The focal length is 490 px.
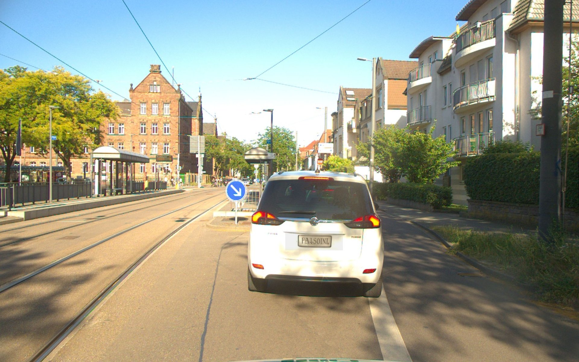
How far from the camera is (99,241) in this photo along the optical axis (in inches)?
473

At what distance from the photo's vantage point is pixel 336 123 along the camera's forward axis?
7431cm

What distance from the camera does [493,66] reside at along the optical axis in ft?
85.1

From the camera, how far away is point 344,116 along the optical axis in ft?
220

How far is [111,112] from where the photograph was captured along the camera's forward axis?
57.3 meters

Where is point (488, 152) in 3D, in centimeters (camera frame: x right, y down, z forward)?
(780, -97, 1952)

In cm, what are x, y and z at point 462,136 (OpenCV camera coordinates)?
(1038, -242, 3002)

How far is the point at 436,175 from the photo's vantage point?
28704mm

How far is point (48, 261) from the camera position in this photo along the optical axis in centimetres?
895

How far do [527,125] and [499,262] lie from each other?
1733 cm

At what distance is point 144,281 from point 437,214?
16.6 meters

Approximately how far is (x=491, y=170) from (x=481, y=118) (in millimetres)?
11887

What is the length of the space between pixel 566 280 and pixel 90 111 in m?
56.7

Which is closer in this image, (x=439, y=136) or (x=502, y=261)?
(x=502, y=261)

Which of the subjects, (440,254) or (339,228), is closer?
(339,228)

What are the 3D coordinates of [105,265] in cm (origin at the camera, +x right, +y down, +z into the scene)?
(-337, 148, 868)

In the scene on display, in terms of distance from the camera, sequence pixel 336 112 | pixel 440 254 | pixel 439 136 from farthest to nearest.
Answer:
pixel 336 112
pixel 439 136
pixel 440 254

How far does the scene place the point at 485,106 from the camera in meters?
27.0

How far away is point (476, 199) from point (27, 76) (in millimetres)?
49644

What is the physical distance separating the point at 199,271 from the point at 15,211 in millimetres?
12395

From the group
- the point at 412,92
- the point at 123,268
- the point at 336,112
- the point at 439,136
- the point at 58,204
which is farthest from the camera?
the point at 336,112

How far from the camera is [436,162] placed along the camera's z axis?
97.0 feet

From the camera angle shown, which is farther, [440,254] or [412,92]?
[412,92]
